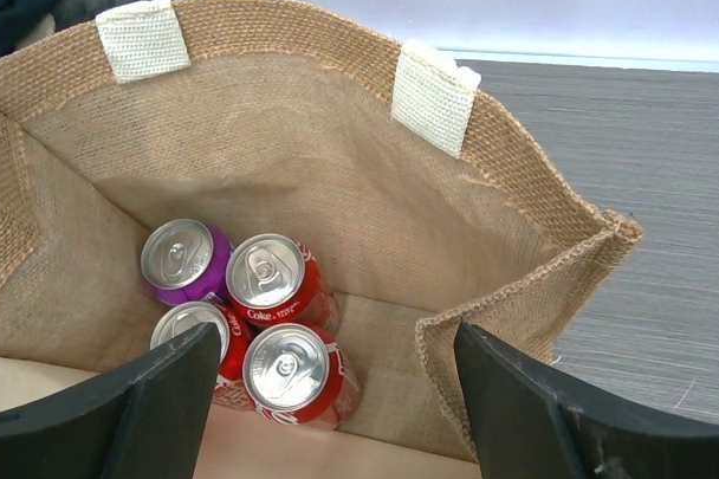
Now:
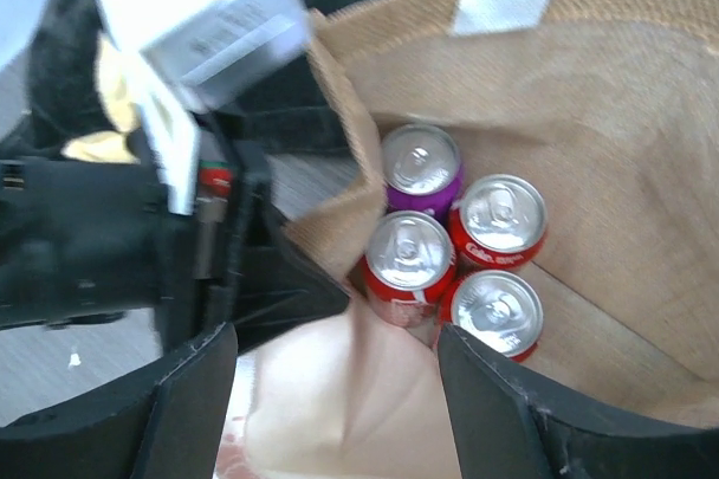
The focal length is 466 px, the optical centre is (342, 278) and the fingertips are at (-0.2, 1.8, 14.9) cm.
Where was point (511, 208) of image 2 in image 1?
[270, 263]
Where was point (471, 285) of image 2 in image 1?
[254, 350]
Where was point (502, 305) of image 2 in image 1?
[288, 355]
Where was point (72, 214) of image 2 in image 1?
out of view
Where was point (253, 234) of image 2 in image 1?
out of view
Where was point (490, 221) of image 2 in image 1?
[257, 283]
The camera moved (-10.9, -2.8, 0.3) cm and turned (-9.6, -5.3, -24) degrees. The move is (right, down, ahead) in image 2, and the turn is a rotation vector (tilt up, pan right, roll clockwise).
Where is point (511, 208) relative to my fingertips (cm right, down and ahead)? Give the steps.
In image 1: (270, 263)
Lens distortion: small
Corrected for the turn = (270, 263) rotated by (9.6, 5.3, 24) degrees = (340, 167)
Disparity in x = 340 - 511 = -171 px
Pixels from centre = 340 - 342 = -2 px
Depth = (focal length * move right - pixels from centre * move ahead) / disparity = (466 * (-10.9) - (-2) * 0.3) / (-171) = (-5079.4 - (-0.6)) / (-171) = -5078.8 / (-171) = 29.7 cm
Right of the camera = (x - centre x) * depth / focal length = (511 - 342) * 29.7 / 466 = 10.8 cm
Down from the camera = (y - centre y) * depth / focal length = (208 - 278) * 29.7 / 466 = -4.5 cm
From the fingertips = (right, down, depth) - fingertips = (10.8, -4.5, 29.7) - (-0.2, 1.8, 14.9) = (11.0, -6.3, 14.8) cm
Between the fingers? no
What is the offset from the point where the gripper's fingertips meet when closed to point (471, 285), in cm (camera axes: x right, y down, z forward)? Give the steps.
In image 1: (254, 350)
Lens distortion: small
Corrected for the turn = (254, 350) rotated by (9.6, 5.3, 24) degrees = (292, 241)
Disparity in x = 292 - 471 = -179 px
Pixels from centre = 292 - 342 = -50 px
Depth = (focal length * move right - pixels from centre * move ahead) / disparity = (466 * (-10.9) - (-50) * 0.3) / (-179) = (-5079.4 - (-15)) / (-179) = -5064.4 / (-179) = 28.3 cm
Right of the camera = (x - centre x) * depth / focal length = (471 - 342) * 28.3 / 466 = 7.8 cm
Down from the camera = (y - centre y) * depth / focal length = (285 - 278) * 28.3 / 466 = 0.4 cm
From the fingertips = (right, down, depth) - fingertips = (7.8, 0.4, 28.3) - (-0.2, 1.8, 14.9) = (8.0, -1.4, 13.4) cm
Between the fingers? no
